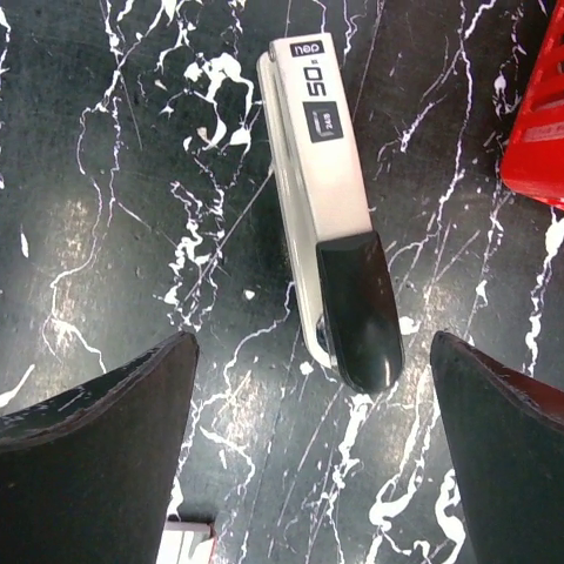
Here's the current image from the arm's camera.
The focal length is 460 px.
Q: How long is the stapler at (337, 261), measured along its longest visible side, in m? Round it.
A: 0.14 metres.
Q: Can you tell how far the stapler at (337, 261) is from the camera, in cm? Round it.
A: 17 centimetres.
